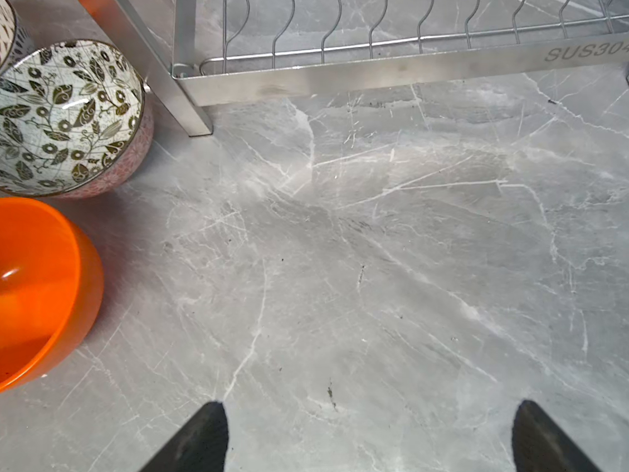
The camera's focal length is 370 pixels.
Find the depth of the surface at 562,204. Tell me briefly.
The surface at 562,204 lies at roughly 26.6 centimeters from the camera.
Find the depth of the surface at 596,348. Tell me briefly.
The surface at 596,348 lies at roughly 23.9 centimeters from the camera.
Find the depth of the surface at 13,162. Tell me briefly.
The surface at 13,162 lies at roughly 30.0 centimeters from the camera.
